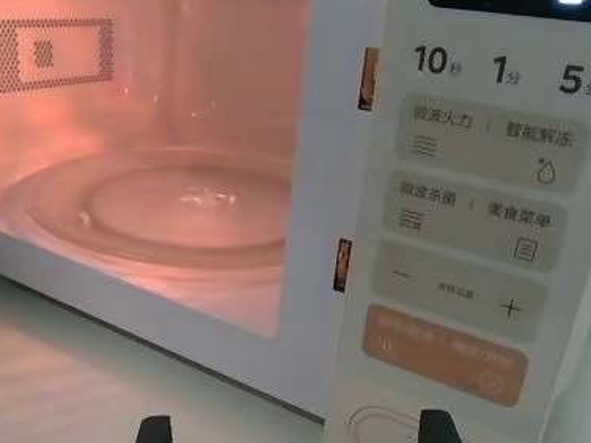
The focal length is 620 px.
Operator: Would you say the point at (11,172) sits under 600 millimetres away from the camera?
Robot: Yes
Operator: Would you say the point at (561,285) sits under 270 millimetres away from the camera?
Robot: Yes
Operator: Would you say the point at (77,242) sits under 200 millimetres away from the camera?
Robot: No
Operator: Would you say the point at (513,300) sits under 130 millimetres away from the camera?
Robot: No
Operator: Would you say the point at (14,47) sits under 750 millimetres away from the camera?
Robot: Yes
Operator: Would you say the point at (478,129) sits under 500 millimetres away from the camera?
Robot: Yes
